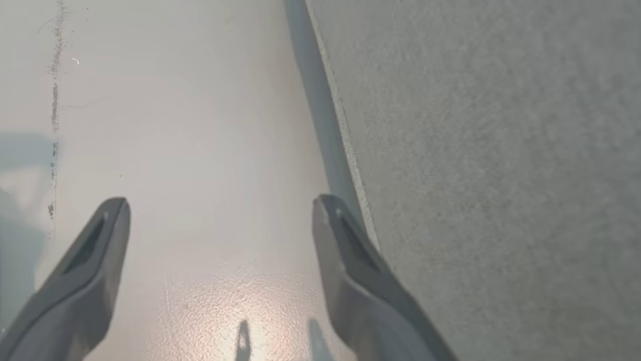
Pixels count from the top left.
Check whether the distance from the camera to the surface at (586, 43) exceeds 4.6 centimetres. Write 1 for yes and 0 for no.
1

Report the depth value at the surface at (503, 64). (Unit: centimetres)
It's roughly 11.8 centimetres from the lens.

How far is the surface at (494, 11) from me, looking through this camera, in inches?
Depth: 4.6 inches.

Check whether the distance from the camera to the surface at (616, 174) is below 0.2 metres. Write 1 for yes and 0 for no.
1

